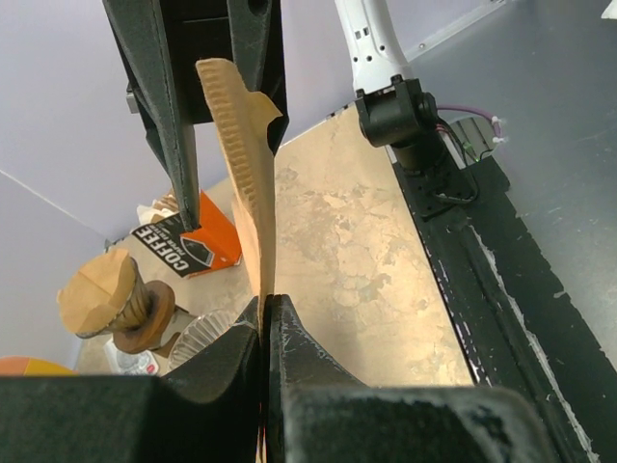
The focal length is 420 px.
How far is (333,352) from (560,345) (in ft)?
0.802

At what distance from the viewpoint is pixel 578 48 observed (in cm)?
57.0

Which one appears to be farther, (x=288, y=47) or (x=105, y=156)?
(x=105, y=156)

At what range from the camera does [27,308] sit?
78.9 cm

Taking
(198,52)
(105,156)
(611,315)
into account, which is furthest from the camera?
(105,156)

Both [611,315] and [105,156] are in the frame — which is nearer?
[611,315]

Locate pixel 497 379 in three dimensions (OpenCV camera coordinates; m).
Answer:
(0.182, 0.142, 0.401)

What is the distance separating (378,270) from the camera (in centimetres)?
54.9

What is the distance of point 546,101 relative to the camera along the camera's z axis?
1.807 feet

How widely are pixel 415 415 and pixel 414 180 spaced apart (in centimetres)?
57.7

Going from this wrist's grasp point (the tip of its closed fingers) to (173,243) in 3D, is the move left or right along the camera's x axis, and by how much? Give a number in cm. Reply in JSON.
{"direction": "left", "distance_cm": 21.6}

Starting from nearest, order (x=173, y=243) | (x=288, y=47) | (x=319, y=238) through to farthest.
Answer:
(x=319, y=238) < (x=173, y=243) < (x=288, y=47)

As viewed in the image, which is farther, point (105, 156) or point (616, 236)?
point (105, 156)

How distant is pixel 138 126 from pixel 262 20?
0.766 m

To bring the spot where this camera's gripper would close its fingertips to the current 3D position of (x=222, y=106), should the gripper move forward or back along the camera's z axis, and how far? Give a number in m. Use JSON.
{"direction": "back", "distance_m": 0.026}

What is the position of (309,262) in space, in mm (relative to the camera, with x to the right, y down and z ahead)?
(1, 47, 621)

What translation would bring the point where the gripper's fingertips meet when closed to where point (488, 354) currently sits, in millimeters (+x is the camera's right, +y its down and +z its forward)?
(193, 97, 271)

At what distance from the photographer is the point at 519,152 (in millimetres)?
528

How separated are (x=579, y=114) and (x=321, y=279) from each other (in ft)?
1.261

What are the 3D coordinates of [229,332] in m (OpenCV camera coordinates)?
(-0.021, 0.026, 0.107)

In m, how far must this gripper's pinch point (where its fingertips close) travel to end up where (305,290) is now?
0.452

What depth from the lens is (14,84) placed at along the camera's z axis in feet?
2.429

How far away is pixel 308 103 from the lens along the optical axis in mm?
839

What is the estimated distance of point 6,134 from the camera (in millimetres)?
813

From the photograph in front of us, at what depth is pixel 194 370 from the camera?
0.269ft

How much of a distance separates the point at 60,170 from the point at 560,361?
0.964m

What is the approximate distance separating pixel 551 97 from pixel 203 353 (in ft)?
1.980
